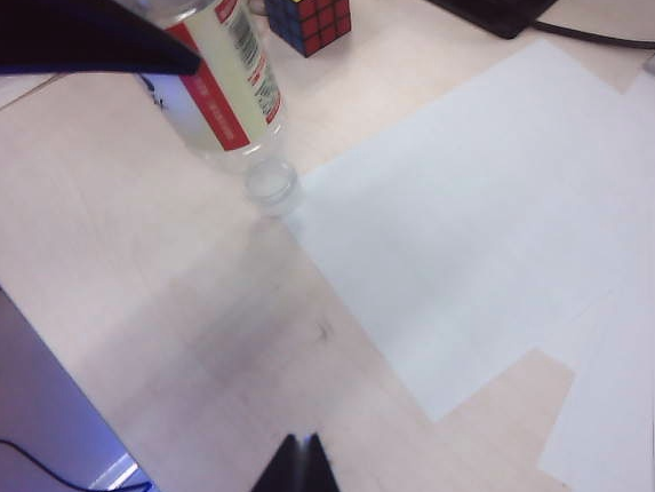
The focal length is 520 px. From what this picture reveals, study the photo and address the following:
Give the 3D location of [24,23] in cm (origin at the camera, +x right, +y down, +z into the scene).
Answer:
(-11.6, -8.5, 20.3)

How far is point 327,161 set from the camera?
1.396 feet

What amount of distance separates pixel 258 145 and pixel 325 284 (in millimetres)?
126

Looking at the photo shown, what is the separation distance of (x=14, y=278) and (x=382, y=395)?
0.285 metres

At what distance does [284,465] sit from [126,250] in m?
0.349

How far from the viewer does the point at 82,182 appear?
43.9 cm

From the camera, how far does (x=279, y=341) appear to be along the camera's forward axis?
0.354 meters

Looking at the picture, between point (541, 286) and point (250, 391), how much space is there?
0.208 meters

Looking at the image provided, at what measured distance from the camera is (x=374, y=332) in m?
0.350

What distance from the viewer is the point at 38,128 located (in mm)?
475

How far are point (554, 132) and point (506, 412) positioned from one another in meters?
0.232

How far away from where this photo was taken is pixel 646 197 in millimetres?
379

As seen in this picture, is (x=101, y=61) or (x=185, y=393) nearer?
(x=101, y=61)

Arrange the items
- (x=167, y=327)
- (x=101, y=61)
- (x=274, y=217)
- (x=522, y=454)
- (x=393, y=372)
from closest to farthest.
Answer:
(x=101, y=61) < (x=522, y=454) < (x=393, y=372) < (x=167, y=327) < (x=274, y=217)

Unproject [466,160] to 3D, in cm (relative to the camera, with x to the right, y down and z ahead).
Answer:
(11.2, -6.8, 41.2)

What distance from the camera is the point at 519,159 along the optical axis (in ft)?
1.338

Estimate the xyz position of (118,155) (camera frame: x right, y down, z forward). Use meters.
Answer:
(-0.177, -0.077, 0.450)

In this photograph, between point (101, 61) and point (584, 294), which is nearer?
point (101, 61)

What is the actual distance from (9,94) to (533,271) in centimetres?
48.8

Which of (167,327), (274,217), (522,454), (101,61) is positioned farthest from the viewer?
(274,217)

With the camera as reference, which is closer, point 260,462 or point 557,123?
point 260,462

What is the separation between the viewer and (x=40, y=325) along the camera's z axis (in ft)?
1.241

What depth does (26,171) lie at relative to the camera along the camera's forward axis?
451 mm
